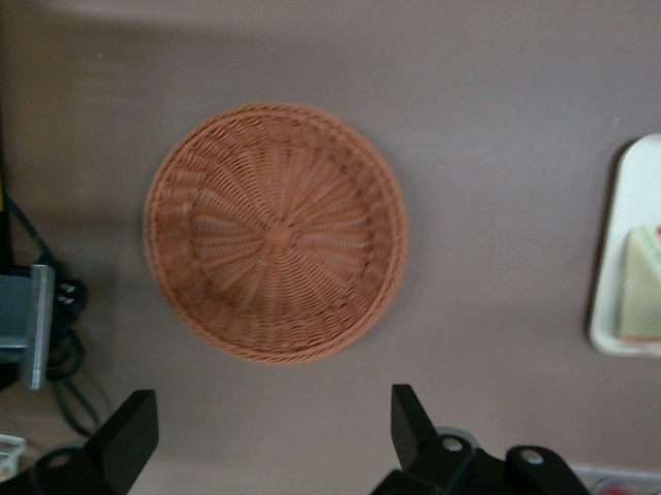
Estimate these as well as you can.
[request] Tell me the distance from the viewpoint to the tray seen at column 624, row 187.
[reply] Close to 0.478 meters.
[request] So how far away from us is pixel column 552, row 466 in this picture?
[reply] About 0.094 meters.
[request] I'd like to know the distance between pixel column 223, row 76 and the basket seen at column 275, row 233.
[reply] Roughly 0.194 meters in a straight line.
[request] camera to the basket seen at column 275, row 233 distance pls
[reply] About 0.490 meters.
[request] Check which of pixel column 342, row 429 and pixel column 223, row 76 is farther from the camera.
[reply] Pixel column 342, row 429 lies farther out.
